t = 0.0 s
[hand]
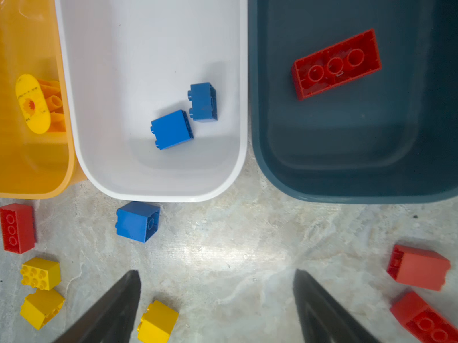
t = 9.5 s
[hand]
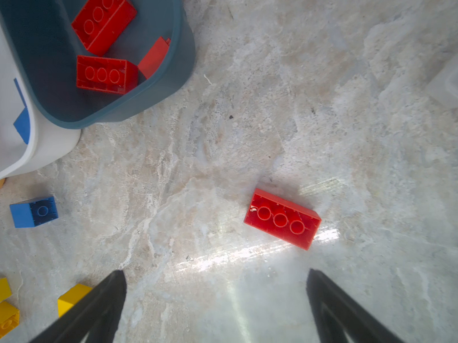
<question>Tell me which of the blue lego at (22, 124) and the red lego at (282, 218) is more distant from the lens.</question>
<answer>The blue lego is the farther one.</answer>
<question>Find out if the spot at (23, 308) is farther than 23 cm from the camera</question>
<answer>yes</answer>
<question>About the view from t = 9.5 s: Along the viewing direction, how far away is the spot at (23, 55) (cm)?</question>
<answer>Maybe 16.7 cm.</answer>
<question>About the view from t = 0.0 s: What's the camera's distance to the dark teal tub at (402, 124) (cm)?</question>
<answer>Maybe 19.3 cm.</answer>
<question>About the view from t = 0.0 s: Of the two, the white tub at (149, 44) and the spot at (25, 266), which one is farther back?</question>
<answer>The farther one is the spot at (25, 266).</answer>
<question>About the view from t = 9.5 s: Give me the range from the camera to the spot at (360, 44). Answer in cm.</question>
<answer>17.4 cm from the camera.</answer>
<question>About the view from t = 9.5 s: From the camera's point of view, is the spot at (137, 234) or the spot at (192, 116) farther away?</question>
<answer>Probably the spot at (137, 234).</answer>
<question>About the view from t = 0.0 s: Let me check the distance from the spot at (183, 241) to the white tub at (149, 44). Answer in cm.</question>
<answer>It's about 22.5 cm.</answer>
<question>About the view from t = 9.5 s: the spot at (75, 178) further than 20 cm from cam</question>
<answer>yes</answer>
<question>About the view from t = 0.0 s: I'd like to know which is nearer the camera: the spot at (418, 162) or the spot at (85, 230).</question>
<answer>Going with the spot at (418, 162).</answer>
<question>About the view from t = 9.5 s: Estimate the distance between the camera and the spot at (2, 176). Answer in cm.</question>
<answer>Its depth is about 19.2 cm.</answer>
